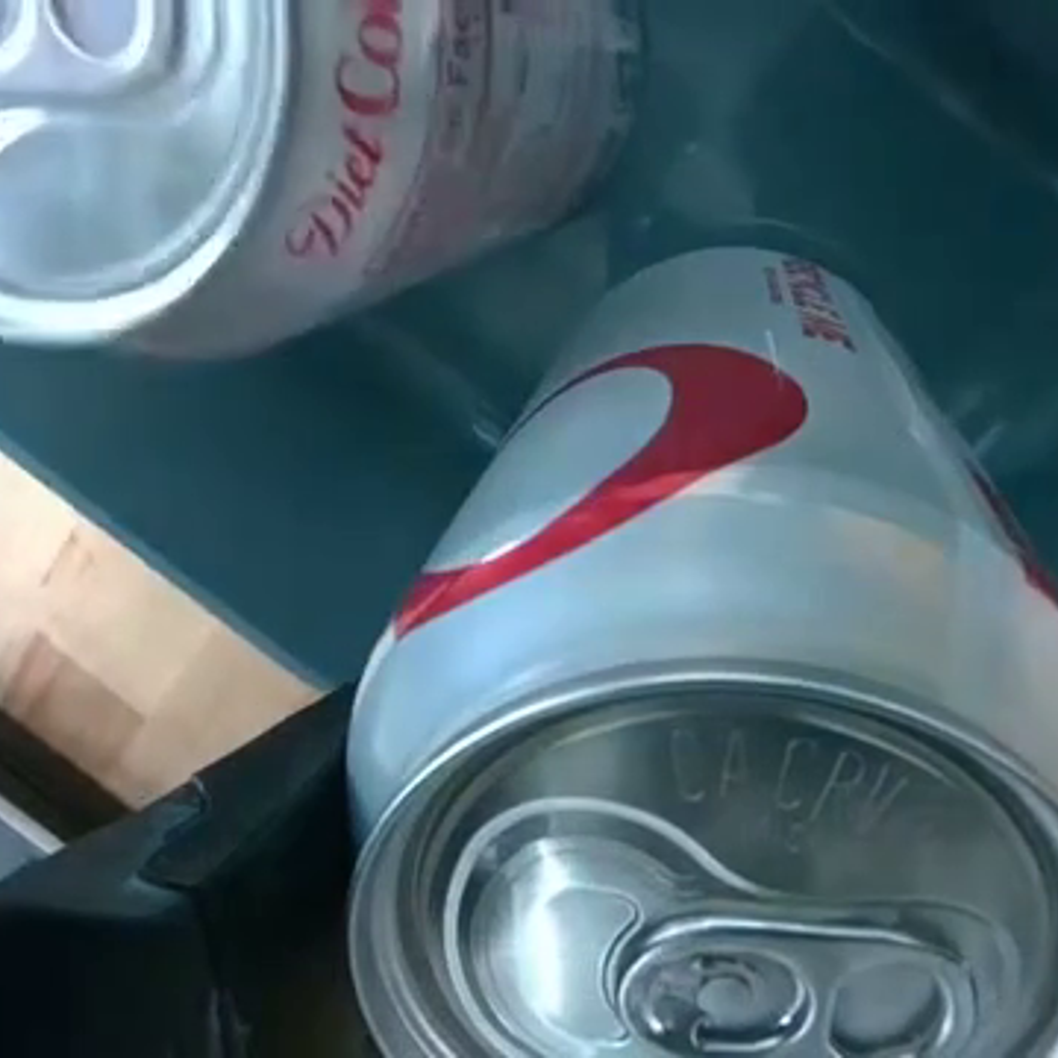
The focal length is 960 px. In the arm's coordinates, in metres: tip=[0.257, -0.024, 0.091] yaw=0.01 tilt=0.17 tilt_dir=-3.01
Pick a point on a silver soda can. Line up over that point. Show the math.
Silver soda can: pixel (747, 615)
Going straight down, the gripper lands at: (710, 706)
Gap right in the image ≈ 0.005 m
Gap up in the image ≈ 0.029 m
Image right, in the arm's axes = (cos(yaw), sin(yaw)) = (cos(0.01), sin(0.01)) = (1.000, 0.010)
Image up, in the arm's axes = (-sin(yaw), cos(yaw)) = (-0.010, 1.000)
Move = gap right × image right + gap up × image up = 0.005 × (1.000, 0.010) + 0.029 × (-0.010, 1.000) = (0.005, 0.029) m
New position = tip + move = (0.257, -0.024) + (0.005, 0.029) = (0.262, 0.005) m
Length of the move = √(0.005² + 0.029²) = 0.029 m
Lined up before moving (within 0.02 m)? 0.029 ≥ 0.02, so no
